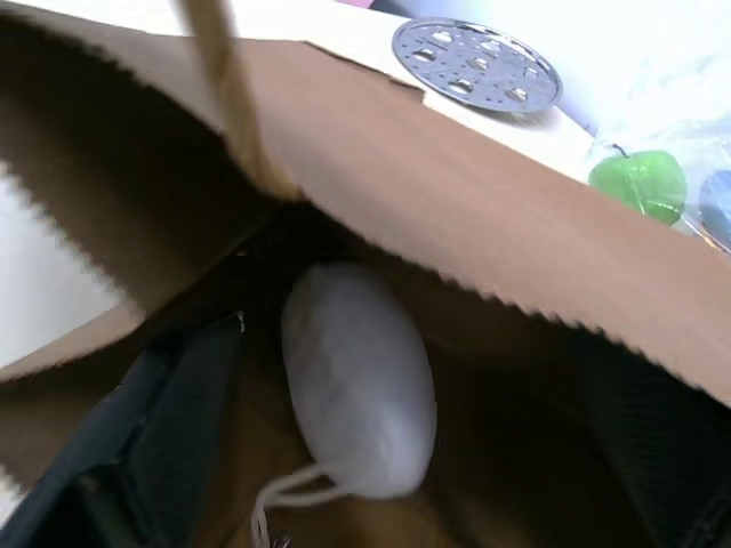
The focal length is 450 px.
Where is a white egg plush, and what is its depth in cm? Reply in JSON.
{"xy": [359, 373], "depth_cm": 11.1}
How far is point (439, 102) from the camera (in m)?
0.411
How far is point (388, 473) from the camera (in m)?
0.103
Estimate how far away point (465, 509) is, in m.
0.131
